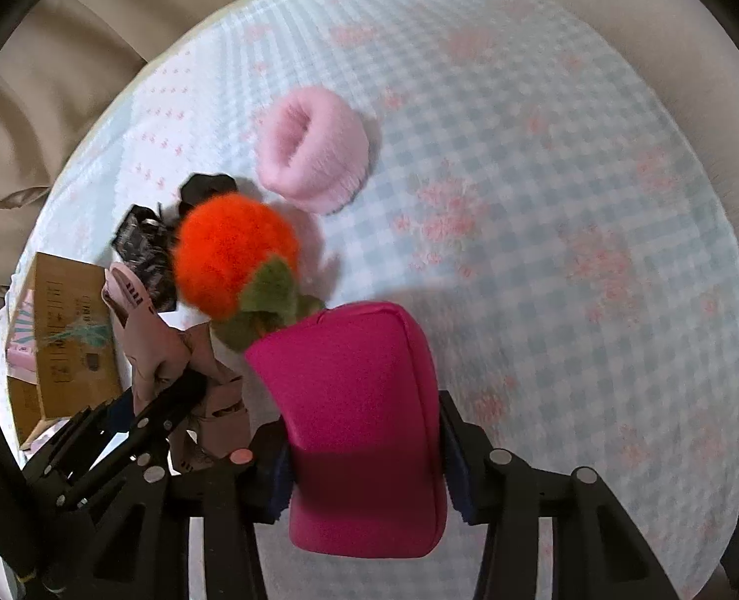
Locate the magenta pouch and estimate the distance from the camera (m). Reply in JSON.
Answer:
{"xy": [363, 419], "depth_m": 0.088}

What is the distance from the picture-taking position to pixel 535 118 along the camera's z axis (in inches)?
6.08

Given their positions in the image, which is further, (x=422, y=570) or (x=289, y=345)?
(x=422, y=570)

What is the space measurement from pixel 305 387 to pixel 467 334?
93 millimetres

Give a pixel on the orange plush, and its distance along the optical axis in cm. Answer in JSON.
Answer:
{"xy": [234, 261], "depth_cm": 15.5}

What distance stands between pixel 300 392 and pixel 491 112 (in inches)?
7.85

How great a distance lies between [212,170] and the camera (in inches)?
8.39

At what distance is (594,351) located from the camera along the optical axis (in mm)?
131

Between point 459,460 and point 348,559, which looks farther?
point 348,559

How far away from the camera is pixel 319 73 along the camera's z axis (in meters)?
0.20

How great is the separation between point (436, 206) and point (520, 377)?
10.4cm

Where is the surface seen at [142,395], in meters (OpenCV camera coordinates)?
(-0.121, 0.048, 0.122)

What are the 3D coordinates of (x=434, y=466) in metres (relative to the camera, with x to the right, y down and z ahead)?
(0.022, 0.054, 0.087)

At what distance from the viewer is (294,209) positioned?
7.35 inches

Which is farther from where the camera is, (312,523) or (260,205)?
(260,205)

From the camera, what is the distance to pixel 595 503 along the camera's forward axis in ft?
0.16

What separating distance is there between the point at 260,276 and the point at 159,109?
33.1 centimetres

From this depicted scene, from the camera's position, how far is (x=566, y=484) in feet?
0.20

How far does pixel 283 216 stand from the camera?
0.19 meters
